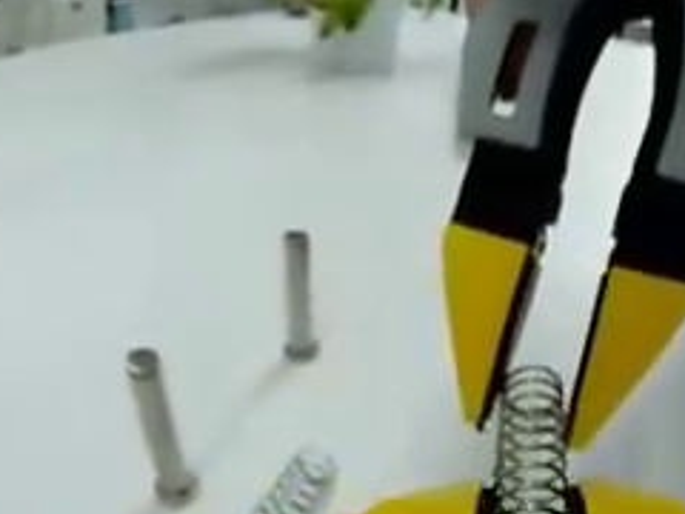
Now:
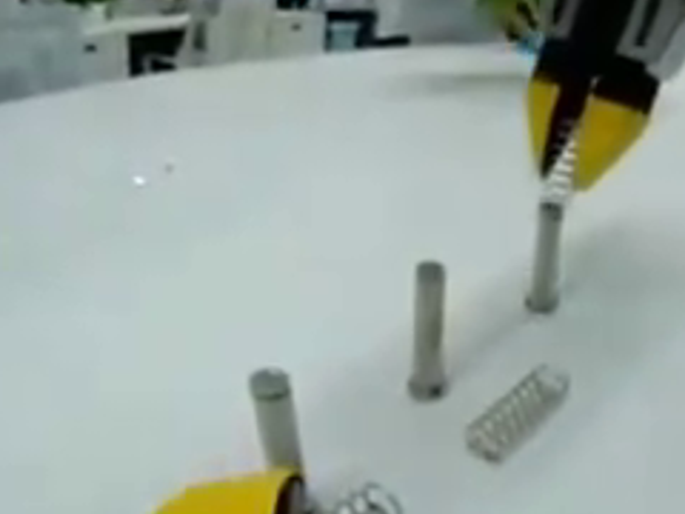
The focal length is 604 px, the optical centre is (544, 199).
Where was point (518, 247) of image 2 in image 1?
[276, 268]
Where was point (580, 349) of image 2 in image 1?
[353, 406]
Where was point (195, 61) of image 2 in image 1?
out of view
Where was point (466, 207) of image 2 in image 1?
[221, 218]
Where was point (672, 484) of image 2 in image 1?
out of view
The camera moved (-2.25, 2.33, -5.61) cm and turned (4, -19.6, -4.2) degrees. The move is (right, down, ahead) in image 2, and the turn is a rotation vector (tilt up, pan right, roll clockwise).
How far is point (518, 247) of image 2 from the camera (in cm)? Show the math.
In image 1: (276, 268)
Lens distortion: too large to triangulate
Estimated depth ~ 39.8 cm
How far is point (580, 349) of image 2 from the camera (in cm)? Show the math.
In image 1: (353, 406)
Lens distortion: too large to triangulate
Estimated depth ~ 28.9 cm
